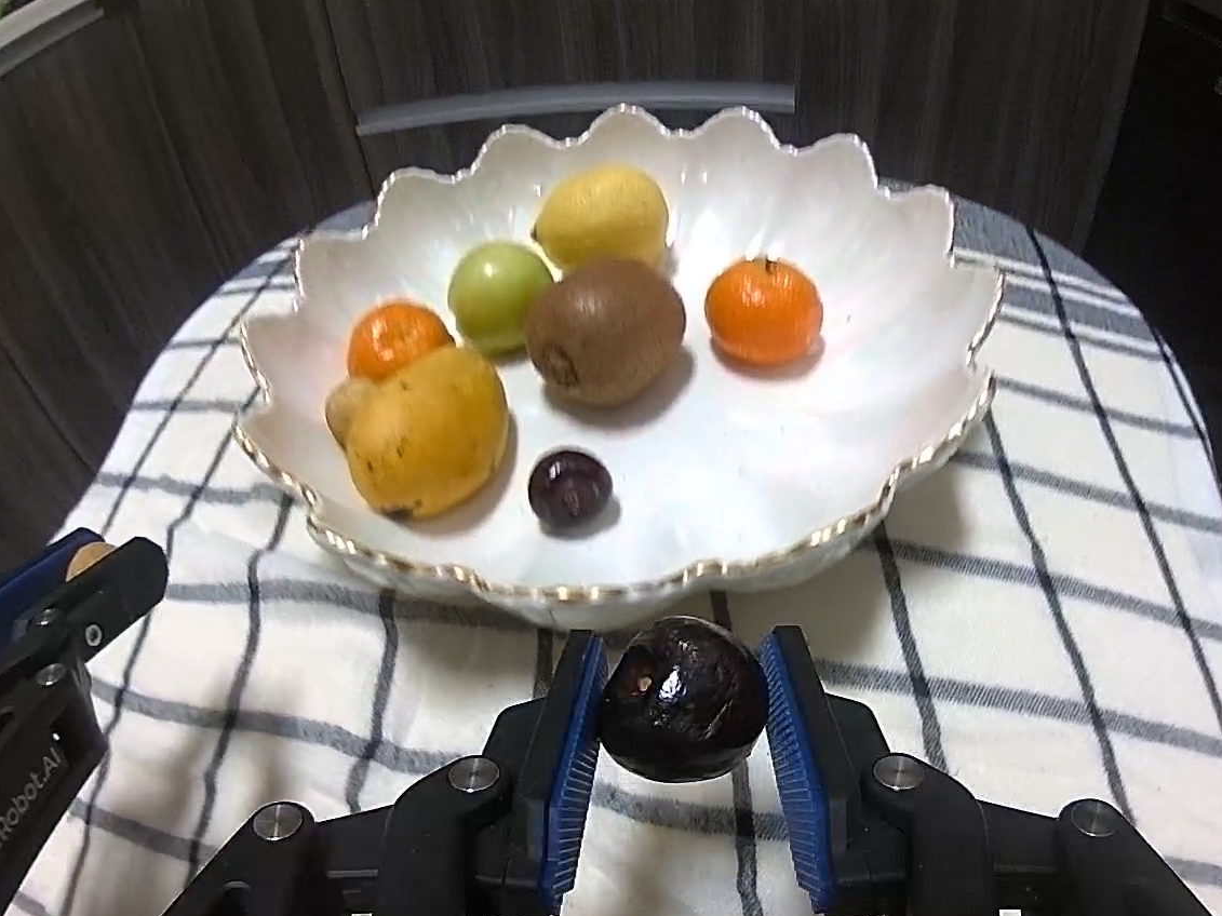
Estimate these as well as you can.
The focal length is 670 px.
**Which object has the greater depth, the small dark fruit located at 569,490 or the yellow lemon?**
My answer is the yellow lemon.

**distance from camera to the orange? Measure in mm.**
Around 238 mm.

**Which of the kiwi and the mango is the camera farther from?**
The kiwi, it's more distant.

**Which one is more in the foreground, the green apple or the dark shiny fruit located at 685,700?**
The dark shiny fruit is closest.

